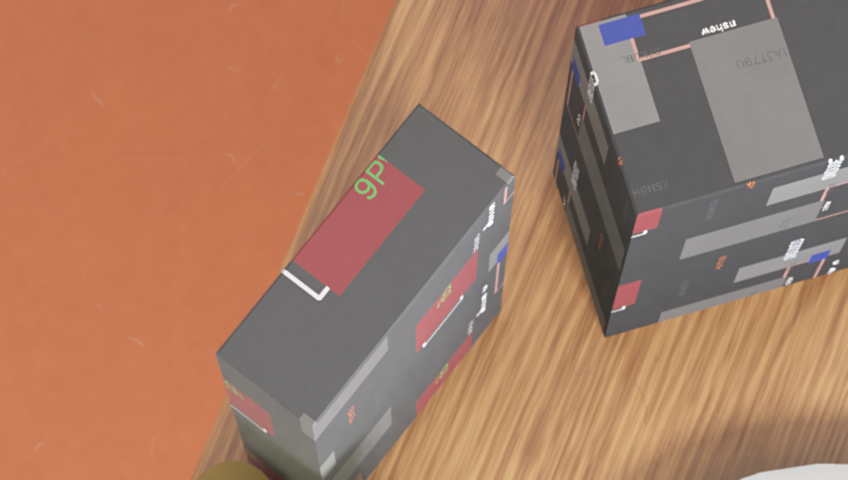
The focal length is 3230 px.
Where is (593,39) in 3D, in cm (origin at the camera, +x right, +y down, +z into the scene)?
(5.1, -6.1, 98.2)

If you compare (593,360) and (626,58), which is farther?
(593,360)

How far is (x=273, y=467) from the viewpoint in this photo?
3.590ft

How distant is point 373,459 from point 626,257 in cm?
13.9

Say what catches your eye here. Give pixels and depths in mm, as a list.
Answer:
- box [372, 308]: 950 mm

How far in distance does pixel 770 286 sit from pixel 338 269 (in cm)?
23.6

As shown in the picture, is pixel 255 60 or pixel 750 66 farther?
pixel 255 60

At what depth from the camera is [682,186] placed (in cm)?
97.1

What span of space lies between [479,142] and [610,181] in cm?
15.8

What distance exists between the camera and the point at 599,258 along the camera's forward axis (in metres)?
1.090

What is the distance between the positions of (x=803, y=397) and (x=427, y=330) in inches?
7.16

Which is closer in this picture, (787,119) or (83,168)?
(787,119)

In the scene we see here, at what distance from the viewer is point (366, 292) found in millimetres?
951

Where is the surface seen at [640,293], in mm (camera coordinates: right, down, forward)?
(72, 18, 1082)

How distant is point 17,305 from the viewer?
206.7 cm

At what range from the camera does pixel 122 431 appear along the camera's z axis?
2.048 metres

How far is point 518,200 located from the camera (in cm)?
115.3

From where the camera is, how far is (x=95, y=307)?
81.36 inches
